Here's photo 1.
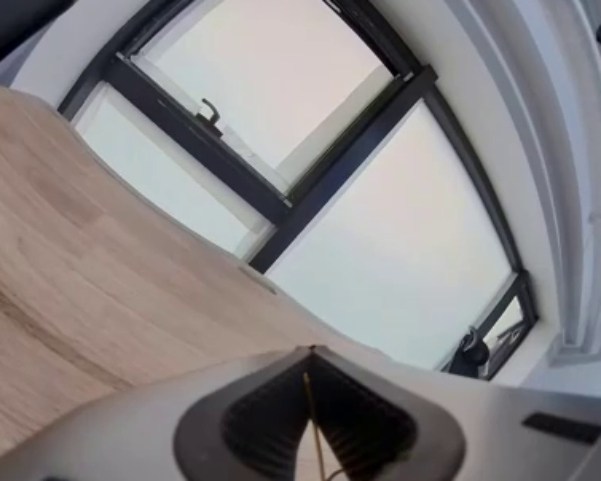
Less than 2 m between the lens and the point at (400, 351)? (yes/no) yes
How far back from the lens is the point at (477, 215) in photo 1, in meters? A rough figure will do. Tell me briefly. 1.19 m.
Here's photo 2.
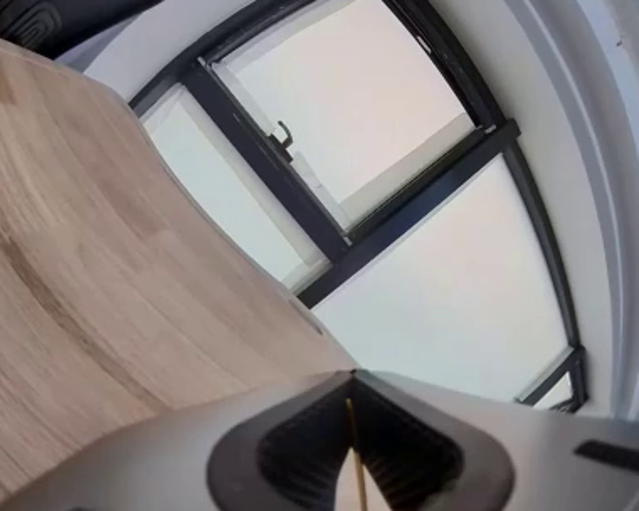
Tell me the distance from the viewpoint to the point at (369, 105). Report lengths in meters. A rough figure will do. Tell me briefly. About 0.80 m.
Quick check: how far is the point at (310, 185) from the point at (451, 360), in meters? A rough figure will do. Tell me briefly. Straight line: 1.07 m.
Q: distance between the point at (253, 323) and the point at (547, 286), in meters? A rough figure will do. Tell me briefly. Looks like 1.53 m.
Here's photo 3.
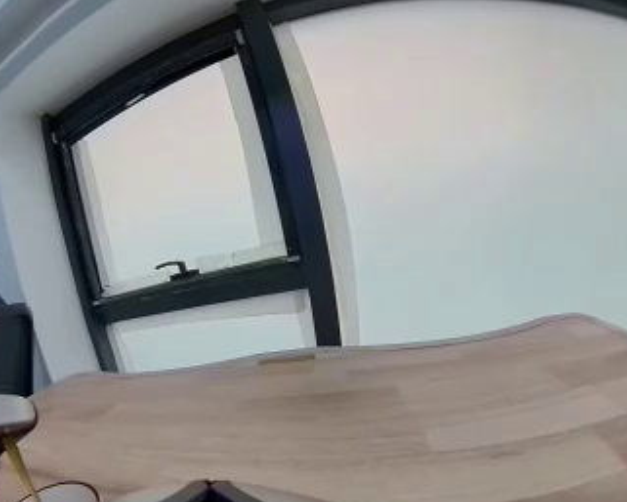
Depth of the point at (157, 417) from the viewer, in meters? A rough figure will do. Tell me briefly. 0.37 m or so.
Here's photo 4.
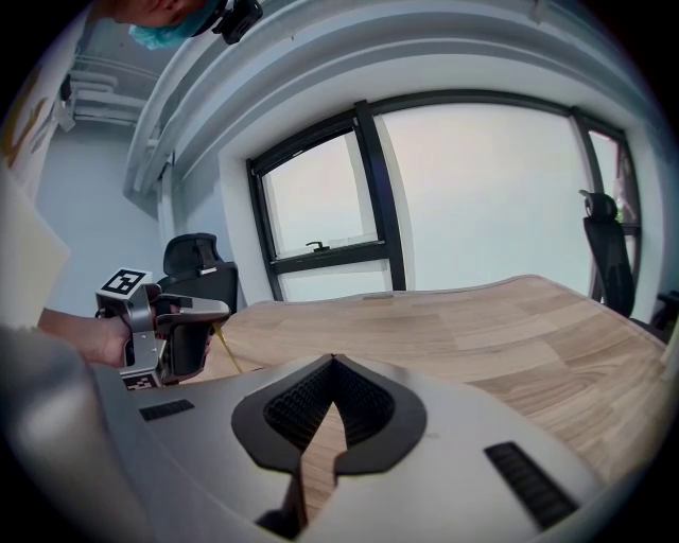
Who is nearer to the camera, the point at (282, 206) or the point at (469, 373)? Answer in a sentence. It looks like the point at (469, 373) is nearer.
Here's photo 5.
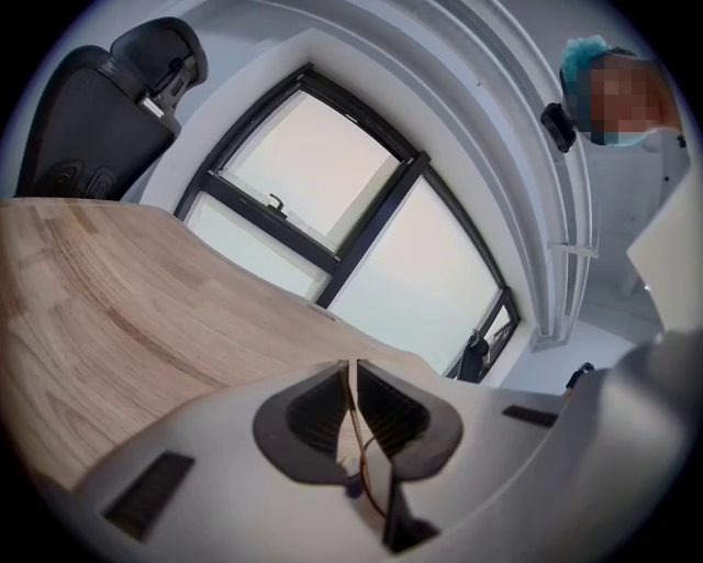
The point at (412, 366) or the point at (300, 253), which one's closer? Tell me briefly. Closer: the point at (412, 366)
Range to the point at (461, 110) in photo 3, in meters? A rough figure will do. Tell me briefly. 0.91 m from the camera.
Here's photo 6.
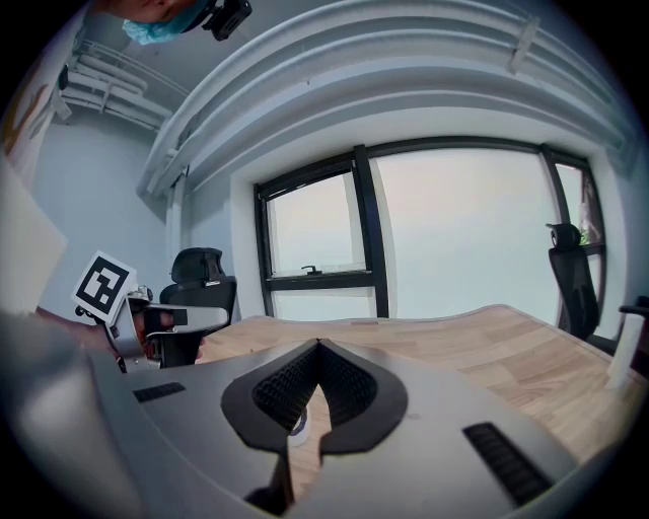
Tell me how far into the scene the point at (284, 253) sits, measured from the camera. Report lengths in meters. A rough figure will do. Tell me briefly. 1.20 m or so.
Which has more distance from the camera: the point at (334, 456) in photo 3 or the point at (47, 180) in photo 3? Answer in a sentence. I think the point at (47, 180) in photo 3.
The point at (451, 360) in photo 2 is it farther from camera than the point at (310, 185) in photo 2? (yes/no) yes
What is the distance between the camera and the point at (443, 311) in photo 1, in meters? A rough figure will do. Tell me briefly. Close to 1.34 m.
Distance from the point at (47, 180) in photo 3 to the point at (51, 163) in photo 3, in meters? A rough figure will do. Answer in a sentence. That's roughly 0.08 m.
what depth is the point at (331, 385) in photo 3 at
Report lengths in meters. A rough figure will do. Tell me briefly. Maybe 0.44 m.
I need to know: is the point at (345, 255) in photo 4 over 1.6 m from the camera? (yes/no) no
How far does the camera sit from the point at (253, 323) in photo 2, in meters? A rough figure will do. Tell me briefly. About 0.36 m from the camera.
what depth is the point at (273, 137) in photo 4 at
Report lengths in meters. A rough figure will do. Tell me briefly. Estimated at 0.83 m.
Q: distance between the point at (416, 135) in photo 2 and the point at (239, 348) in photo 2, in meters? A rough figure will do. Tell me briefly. About 0.91 m apart.
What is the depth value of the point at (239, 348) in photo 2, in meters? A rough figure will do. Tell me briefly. Looks like 0.30 m.
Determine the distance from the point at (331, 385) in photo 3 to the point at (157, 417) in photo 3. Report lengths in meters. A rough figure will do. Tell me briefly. 0.29 m
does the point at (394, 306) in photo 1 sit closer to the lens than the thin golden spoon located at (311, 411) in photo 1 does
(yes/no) no
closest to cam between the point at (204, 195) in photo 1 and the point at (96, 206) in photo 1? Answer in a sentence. The point at (96, 206) in photo 1 is closest.
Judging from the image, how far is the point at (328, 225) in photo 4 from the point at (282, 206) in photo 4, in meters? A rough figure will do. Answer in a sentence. They're about 0.39 m apart.
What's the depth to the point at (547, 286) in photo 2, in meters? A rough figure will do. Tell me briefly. About 1.08 m.
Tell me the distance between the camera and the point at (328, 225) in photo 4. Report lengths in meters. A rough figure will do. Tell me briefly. Somewhere near 0.99 m.
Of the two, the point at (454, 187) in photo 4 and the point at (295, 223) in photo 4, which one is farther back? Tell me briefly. Farther: the point at (295, 223) in photo 4
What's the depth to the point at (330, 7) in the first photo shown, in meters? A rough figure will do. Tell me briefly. Estimated at 0.68 m.
